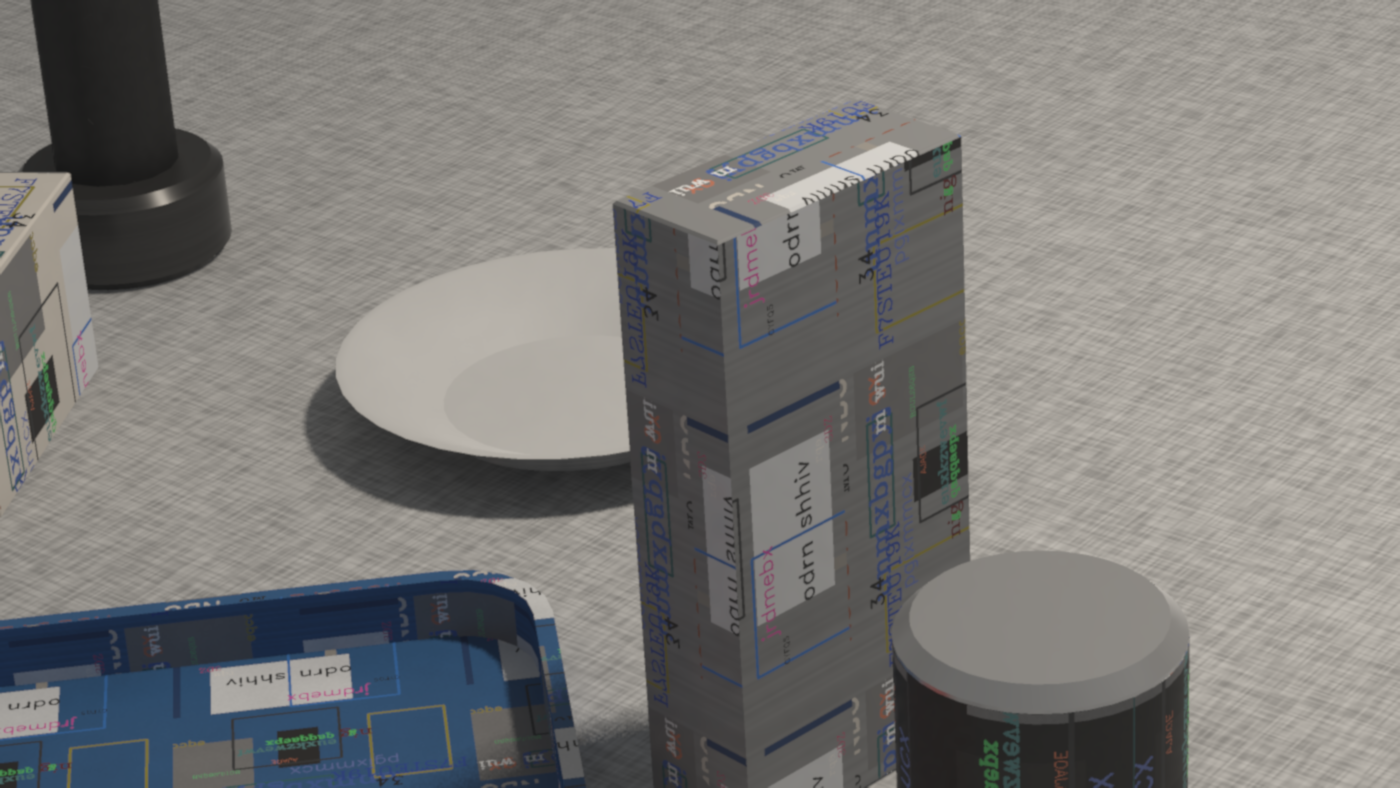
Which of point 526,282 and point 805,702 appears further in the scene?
point 526,282

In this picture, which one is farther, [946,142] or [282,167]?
[282,167]

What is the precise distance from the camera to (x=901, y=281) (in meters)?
0.89

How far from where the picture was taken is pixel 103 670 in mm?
1013

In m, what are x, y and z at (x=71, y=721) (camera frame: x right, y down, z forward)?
(-0.177, 0.092, 0.993)

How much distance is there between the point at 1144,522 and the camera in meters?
1.07

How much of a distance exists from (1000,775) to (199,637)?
322mm

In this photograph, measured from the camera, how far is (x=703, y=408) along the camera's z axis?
869mm

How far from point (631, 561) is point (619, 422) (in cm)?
8.3

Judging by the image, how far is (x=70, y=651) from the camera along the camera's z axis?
3.311ft

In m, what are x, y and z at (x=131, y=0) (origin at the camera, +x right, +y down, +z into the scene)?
(-0.197, -0.136, 1.225)

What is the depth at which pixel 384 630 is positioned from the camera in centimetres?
102.0

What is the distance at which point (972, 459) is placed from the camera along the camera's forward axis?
3.637ft

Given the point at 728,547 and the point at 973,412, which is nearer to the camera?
the point at 728,547

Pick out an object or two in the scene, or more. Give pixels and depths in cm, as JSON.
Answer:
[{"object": "box", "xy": [792, 439], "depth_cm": 88.2}]

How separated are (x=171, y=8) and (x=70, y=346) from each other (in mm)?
368

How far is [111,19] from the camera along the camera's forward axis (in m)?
1.22

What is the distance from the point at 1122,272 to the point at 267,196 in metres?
0.33
